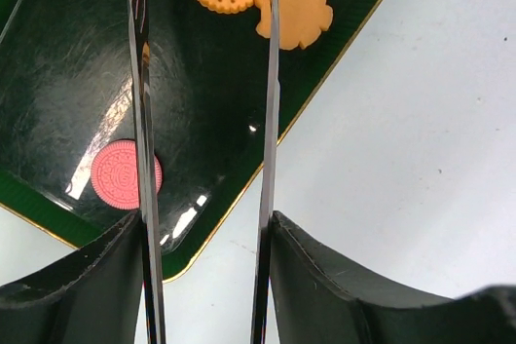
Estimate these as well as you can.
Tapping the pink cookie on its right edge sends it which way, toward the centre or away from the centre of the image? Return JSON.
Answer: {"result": "away from the centre"}
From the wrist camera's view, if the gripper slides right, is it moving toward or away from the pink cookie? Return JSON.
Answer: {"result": "away from"}
